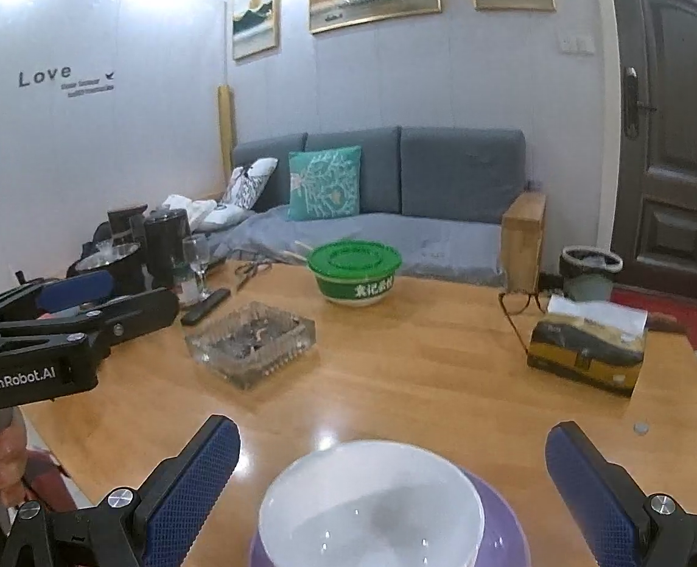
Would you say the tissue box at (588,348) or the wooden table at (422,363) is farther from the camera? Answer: The wooden table lies farther out.
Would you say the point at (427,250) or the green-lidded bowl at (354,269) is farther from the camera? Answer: The point at (427,250) lies farther out.
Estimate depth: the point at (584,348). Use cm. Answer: It's roughly 38 centimetres from the lens.
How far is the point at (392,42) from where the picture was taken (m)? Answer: Maybe 1.65 metres.
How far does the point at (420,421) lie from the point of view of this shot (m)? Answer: Estimated at 0.38 metres.
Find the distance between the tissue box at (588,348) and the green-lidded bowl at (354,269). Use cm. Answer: About 40 centimetres, straight-line.
